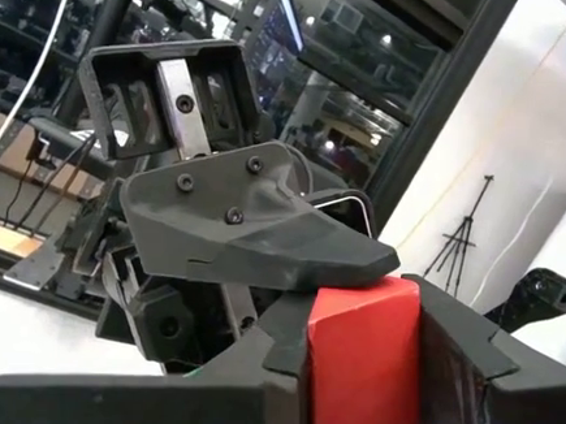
Q: Depth of the spot at [130, 389] from the viewer?
(A) 32 centimeters (B) 8 centimeters (C) 16 centimeters (D) 4 centimeters
A: (D) 4 centimeters
Q: Depth of the spot at [470, 119] from the viewer?
(A) 554 centimeters (B) 286 centimeters
A: (B) 286 centimeters
Q: Depth of the spot at [286, 273] from the viewer?
(A) 9 centimeters (B) 18 centimeters (C) 65 centimeters (D) 34 centimeters
A: (A) 9 centimeters
Q: Depth of the spot at [544, 208] from the viewer?
(A) 302 centimeters (B) 712 centimeters (C) 464 centimeters
A: (A) 302 centimeters
Q: Depth of the spot at [545, 112] from the viewer?
(A) 90 centimeters (B) 51 centimeters (C) 286 centimeters (D) 161 centimeters
A: (C) 286 centimeters
Q: Depth of the spot at [14, 325] from the viewer?
(A) 88 centimeters (B) 56 centimeters (C) 35 centimeters (D) 139 centimeters
A: (B) 56 centimeters
